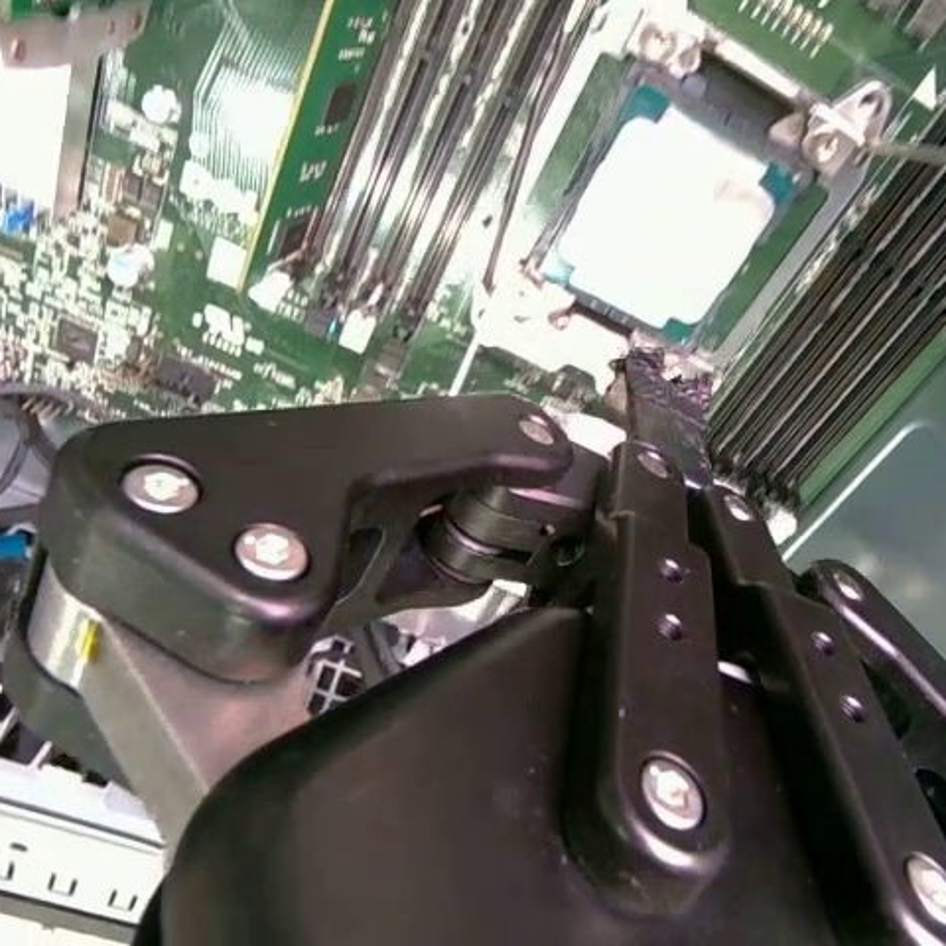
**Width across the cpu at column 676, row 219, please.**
4.3 cm

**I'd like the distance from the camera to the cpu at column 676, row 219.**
19.3 cm

